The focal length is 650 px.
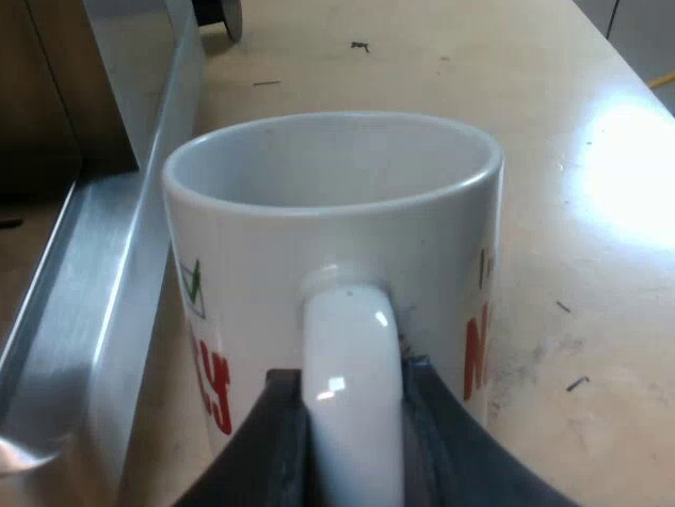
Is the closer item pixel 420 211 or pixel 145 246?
pixel 420 211

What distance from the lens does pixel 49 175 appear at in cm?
25.0

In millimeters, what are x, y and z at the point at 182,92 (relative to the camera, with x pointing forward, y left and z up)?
(333, 78, 81)

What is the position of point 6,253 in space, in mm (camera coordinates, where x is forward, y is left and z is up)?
(217, 109, 0)

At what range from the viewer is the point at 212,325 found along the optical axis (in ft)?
0.499

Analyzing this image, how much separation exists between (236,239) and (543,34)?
38.8 centimetres

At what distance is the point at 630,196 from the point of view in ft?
1.023

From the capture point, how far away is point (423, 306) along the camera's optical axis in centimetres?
14.8

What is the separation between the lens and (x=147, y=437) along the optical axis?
8.88 inches

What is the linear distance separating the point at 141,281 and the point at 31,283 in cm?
3.5

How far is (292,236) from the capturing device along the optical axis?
0.133m

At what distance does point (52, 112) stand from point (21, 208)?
0.037 metres

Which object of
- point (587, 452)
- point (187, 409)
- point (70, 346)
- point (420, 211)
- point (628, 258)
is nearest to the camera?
point (420, 211)

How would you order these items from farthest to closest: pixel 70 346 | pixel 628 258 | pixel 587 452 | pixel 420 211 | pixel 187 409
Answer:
1. pixel 628 258
2. pixel 187 409
3. pixel 587 452
4. pixel 70 346
5. pixel 420 211

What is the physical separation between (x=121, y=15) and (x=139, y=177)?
65 millimetres

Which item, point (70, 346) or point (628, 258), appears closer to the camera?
point (70, 346)

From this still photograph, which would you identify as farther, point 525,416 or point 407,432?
point 525,416

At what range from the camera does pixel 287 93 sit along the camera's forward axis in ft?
1.354

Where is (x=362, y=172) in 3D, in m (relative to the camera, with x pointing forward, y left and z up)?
(0.201, -0.008, 0.025)

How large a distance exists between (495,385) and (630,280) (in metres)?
0.083

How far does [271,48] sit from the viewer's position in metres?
0.465

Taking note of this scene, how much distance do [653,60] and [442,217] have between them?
124.2 cm

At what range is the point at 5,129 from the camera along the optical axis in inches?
9.64
